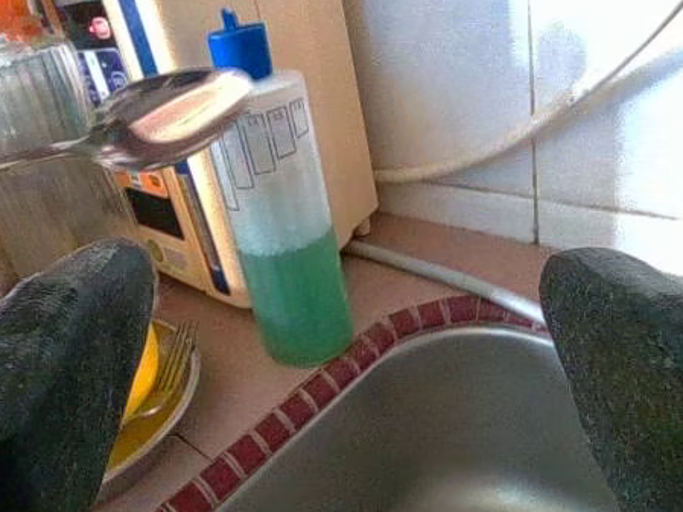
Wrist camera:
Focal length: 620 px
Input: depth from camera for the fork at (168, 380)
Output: Approximately 34.6 centimetres.
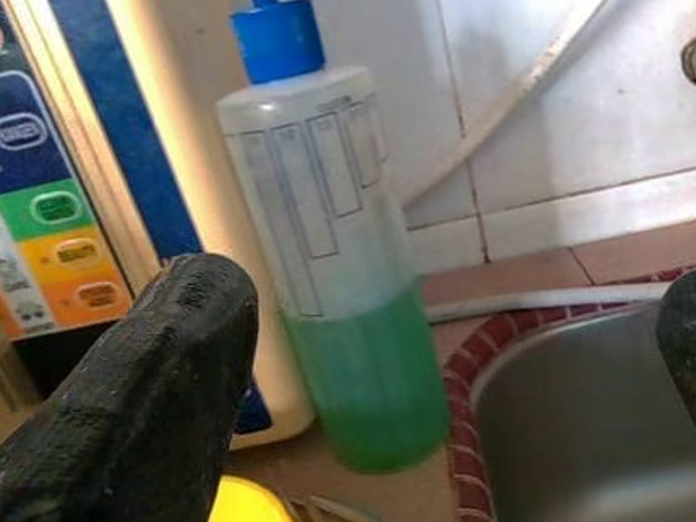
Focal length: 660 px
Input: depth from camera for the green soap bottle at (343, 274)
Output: Approximately 25.7 centimetres.
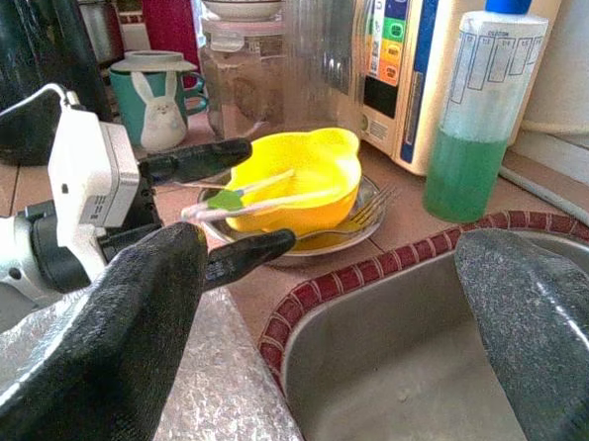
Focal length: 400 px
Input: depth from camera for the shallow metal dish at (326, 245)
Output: Approximately 31.2 centimetres.
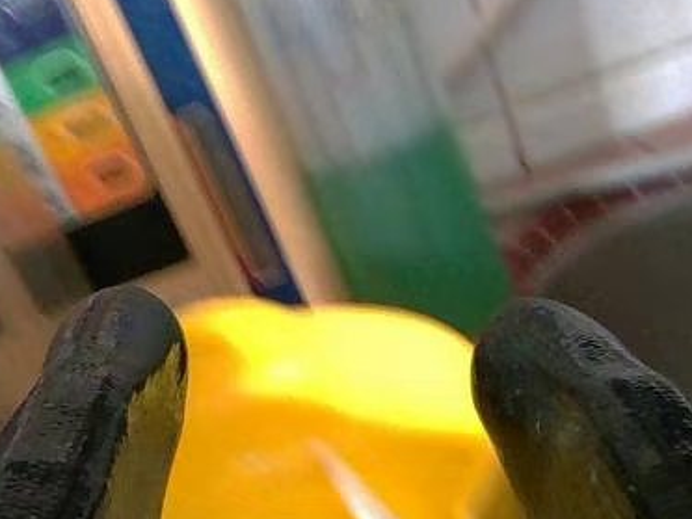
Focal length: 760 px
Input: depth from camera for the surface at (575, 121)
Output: Approximately 46.0 centimetres.
